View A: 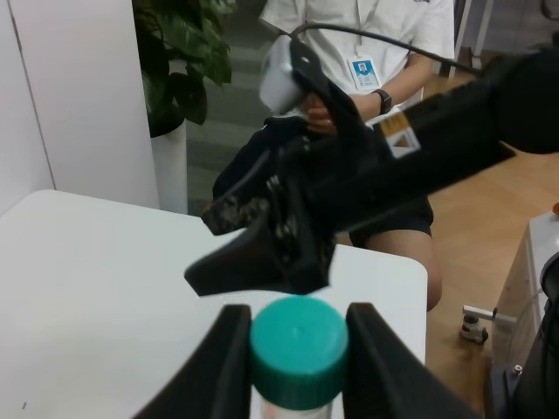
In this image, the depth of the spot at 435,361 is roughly 142.7 cm.
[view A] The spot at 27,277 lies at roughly 62.7 cm from the camera.
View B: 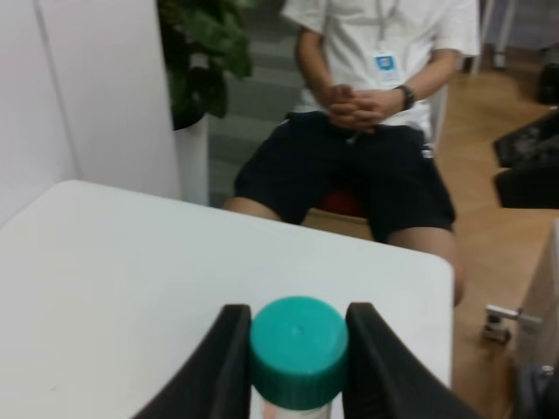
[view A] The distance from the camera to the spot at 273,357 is 9.6 cm.
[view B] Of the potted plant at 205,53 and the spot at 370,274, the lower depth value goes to the spot at 370,274.
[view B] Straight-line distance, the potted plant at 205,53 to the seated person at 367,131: 43.1 cm.
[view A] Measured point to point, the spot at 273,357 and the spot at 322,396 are 1.1 cm apart.
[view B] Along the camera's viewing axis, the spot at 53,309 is 57.6 cm out.
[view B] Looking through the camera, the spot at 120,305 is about 58.4 cm away.
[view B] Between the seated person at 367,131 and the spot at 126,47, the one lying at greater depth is the seated person at 367,131.
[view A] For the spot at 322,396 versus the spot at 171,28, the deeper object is the spot at 171,28.
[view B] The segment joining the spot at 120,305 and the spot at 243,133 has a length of 154.6 cm.
